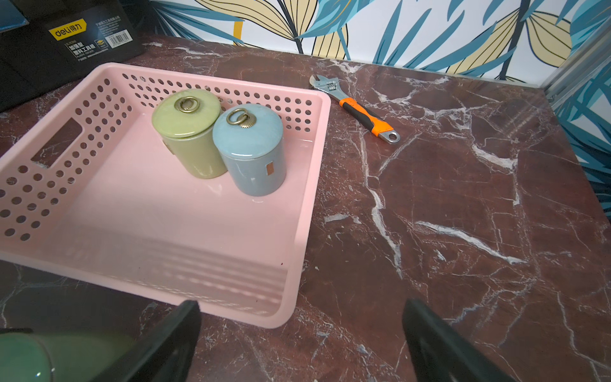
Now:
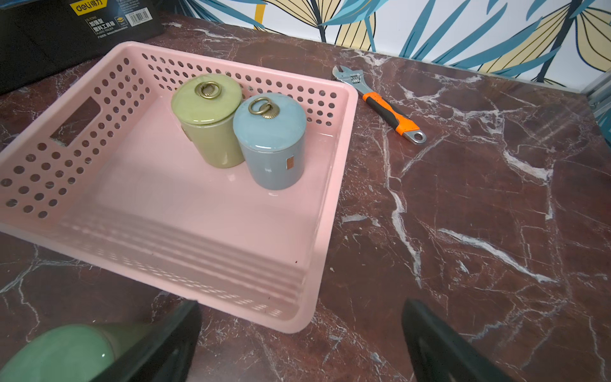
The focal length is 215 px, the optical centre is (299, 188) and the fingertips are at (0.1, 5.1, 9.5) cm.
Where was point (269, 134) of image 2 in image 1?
[248, 142]
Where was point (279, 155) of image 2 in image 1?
[259, 161]
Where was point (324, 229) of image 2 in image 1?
[302, 228]
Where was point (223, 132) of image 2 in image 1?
[204, 143]
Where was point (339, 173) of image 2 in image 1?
[315, 174]
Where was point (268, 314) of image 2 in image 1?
[253, 312]
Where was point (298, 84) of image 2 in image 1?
[275, 94]
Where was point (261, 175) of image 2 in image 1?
[243, 183]
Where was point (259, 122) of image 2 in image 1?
[237, 132]
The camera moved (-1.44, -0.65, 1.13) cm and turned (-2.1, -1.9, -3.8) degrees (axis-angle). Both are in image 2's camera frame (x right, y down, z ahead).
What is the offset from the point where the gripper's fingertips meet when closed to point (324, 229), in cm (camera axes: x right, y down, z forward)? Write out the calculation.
Same point in image 1: (302, 228)
Lens distortion: small
Corrected for the turn = (302, 228) rotated by (2.1, 1.9, 3.8) degrees = (307, 220)
Disparity in x = 307 - 324 = -17 px
Pixels from centre = 307 - 299 = 8 px
Depth = (focal length * move right - pixels from centre * move ahead) / disparity = (215 * (-1.44) - 8 * 1.13) / (-17) = (-309.6 - 9.04) / (-17) = -318.64 / (-17) = 18.7 cm
Right of the camera ≈ 2.1 cm
Down from the camera ≈ 3.4 cm
From the fingertips = (right, down, depth) - fingertips = (2.1, 3.4, 18.7) - (0.1, 5.1, 9.5) = (2.0, -1.7, 9.2) cm
Between the fingers? no
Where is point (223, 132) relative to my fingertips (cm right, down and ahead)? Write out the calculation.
Same point in image 1: (204, 143)
Lens distortion: small
Corrected for the turn = (204, 143) rotated by (2.1, 1.9, 3.8) degrees = (215, 129)
Disparity in x = 215 - 223 = -8 px, too small to triangulate
Depth ≈ 25.0 cm
Right of the camera ≈ -8.9 cm
Down from the camera ≈ -6.0 cm
From the fingertips = (right, down, depth) - fingertips = (-8.9, -6.0, 25.0) - (0.1, 5.1, 9.5) = (-9.0, -11.1, 15.5) cm
Between the fingers? no
